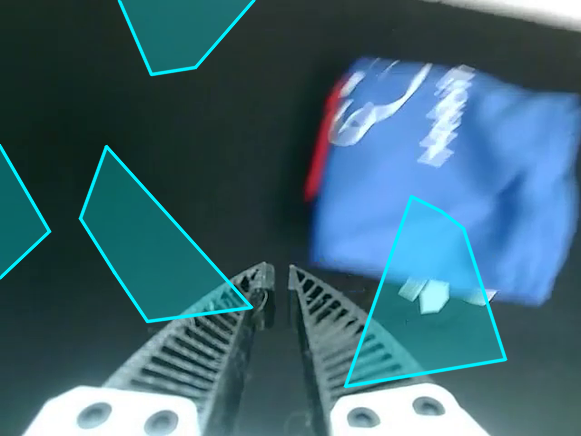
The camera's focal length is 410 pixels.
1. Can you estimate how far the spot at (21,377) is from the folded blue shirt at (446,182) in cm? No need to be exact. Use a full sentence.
The 3D distance between the folded blue shirt at (446,182) and the spot at (21,377) comes to 34 cm.
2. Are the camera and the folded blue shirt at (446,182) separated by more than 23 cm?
Yes.
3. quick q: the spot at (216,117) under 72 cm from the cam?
Yes.
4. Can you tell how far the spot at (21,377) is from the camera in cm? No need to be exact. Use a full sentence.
From the lens, the spot at (21,377) is about 30 cm away.
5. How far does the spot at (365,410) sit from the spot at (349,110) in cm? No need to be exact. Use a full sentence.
Taking depth into account, the spot at (349,110) and the spot at (365,410) are 26 cm apart.
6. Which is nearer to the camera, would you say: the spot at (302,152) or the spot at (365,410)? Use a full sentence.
From the camera's viewpoint, the closer of the spot at (302,152) and the spot at (365,410) is the spot at (365,410).
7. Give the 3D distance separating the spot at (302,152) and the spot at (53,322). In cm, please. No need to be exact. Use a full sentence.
In the real scene, the spot at (302,152) and the spot at (53,322) are separated by 24 cm, point to point.
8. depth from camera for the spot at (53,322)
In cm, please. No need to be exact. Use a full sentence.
From where the picture was taken, the spot at (53,322) is about 31 cm away.
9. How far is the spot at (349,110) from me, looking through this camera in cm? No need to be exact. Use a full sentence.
The distance between the camera and the spot at (349,110) comes out to 31 cm.
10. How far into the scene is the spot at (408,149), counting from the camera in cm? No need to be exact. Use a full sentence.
From the lens, the spot at (408,149) is about 30 cm away.
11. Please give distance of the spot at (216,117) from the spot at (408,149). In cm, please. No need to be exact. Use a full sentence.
The Euclidean distance from the spot at (216,117) to the spot at (408,149) measures 17 cm.
